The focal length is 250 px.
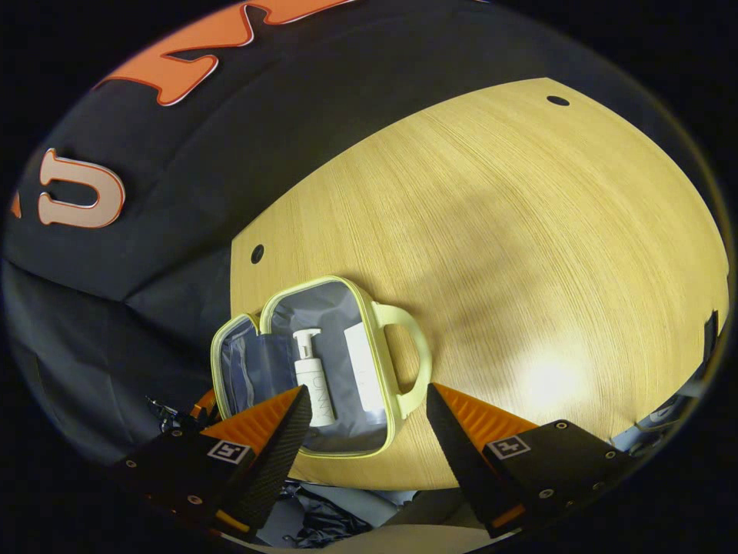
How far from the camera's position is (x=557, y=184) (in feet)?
0.894

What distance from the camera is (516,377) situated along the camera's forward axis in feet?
0.797

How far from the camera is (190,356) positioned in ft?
2.203

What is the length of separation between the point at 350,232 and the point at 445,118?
0.357m

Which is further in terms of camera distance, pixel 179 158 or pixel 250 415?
pixel 179 158

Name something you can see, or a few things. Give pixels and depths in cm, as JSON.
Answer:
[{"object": "looped handle", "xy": [406, 358], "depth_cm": 32.7}, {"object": "white pump bottle", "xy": [312, 377], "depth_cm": 34.8}, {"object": "wooden table", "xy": [521, 254], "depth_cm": 28.7}]

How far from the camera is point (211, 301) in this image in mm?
721

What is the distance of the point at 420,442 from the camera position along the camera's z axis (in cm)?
26.7

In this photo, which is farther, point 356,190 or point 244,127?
point 356,190

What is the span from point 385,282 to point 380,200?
17.4cm

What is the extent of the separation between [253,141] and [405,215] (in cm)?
32.4

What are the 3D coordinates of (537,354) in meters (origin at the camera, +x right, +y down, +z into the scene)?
(0.210, 0.106, 0.238)

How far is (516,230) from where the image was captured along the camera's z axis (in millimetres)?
297

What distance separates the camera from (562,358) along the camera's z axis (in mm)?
218

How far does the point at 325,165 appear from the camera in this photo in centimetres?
53.3

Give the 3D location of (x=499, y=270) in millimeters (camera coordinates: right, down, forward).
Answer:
(175, -11, 298)

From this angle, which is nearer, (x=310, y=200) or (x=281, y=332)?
(x=281, y=332)

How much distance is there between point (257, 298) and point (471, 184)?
1.709 ft
